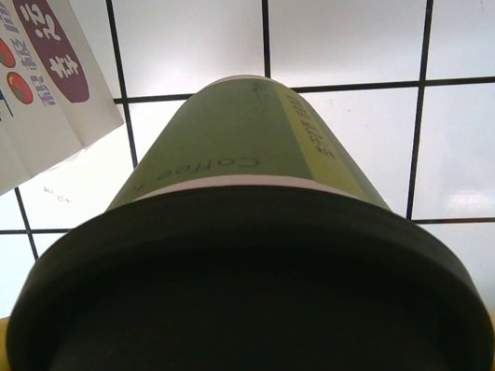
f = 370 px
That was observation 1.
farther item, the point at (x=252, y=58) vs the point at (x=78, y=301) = point at (x=252, y=58)
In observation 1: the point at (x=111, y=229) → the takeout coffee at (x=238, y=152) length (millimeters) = 28
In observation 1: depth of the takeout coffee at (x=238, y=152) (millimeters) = 71
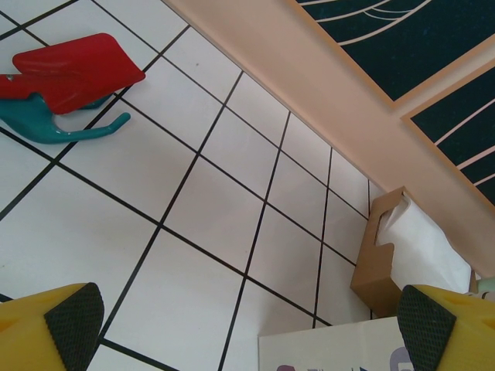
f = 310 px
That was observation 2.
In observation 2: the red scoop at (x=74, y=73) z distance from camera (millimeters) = 265
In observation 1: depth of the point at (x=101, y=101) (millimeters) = 238
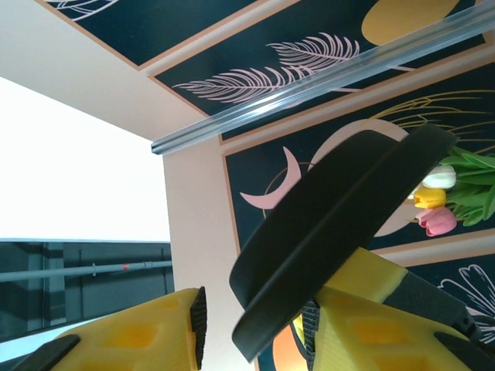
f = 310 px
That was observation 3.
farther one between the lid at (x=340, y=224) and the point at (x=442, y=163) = point at (x=442, y=163)
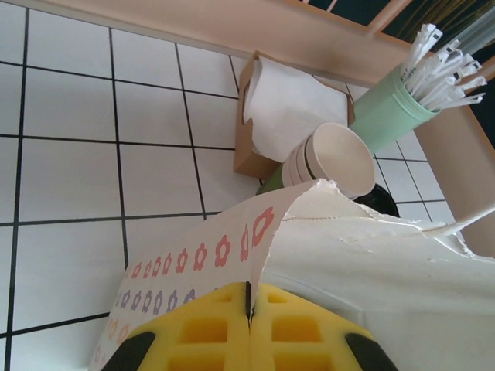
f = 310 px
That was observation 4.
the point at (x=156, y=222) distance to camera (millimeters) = 364
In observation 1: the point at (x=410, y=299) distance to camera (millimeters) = 63
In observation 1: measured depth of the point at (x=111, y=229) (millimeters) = 54
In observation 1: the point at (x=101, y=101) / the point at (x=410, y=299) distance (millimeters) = 227
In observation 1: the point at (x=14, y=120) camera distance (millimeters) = 158
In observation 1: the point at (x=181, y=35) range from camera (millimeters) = 237
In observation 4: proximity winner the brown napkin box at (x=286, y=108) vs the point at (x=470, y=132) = brown napkin box at (x=286, y=108)
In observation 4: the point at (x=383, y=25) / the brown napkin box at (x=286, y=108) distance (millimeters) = 324
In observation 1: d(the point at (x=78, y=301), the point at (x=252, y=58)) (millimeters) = 209
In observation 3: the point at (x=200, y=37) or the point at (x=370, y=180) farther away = point at (x=200, y=37)
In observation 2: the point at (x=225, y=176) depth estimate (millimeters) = 351
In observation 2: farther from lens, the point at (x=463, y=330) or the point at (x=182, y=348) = point at (x=182, y=348)
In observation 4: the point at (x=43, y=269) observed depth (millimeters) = 293
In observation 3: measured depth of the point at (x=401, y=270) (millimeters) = 114
